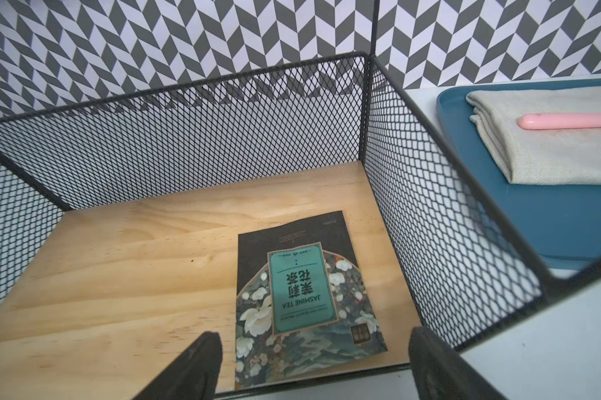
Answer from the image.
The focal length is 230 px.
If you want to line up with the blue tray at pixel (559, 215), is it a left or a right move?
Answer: Right
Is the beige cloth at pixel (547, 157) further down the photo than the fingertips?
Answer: No
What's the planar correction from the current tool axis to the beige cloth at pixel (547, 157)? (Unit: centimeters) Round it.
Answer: Right 22cm; up 4cm
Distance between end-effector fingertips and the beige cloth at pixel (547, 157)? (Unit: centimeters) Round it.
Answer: Approx. 26cm
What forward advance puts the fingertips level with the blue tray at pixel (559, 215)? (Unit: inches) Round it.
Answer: Approx. 3in
